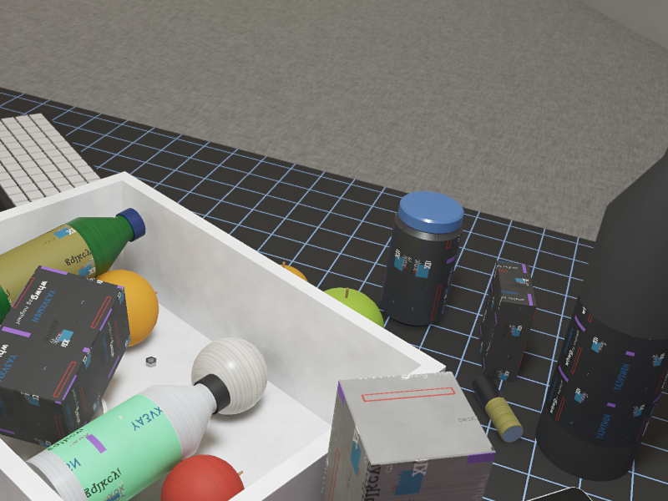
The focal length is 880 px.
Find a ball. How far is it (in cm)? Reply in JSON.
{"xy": [234, 371], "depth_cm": 73.9}
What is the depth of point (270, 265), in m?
0.772
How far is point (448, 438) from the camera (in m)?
0.506
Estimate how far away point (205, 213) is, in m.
1.075
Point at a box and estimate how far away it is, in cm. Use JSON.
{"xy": [59, 354], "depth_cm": 65.4}
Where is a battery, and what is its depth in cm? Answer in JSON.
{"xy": [497, 408], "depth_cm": 80.0}
